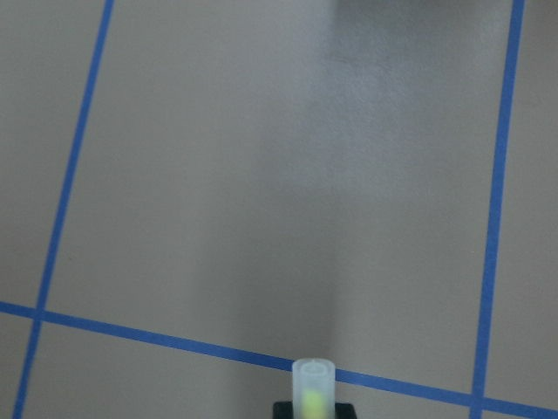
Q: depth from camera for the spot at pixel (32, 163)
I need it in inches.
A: 16.1 inches, roughly.
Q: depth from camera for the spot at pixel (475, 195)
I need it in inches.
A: 13.8 inches, roughly.
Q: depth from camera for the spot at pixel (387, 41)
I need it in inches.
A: 14.9 inches, roughly.
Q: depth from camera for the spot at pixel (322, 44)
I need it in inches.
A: 15.2 inches, roughly.
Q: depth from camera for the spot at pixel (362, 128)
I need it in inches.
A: 14.6 inches, roughly.
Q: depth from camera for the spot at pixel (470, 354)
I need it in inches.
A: 13.2 inches, roughly.
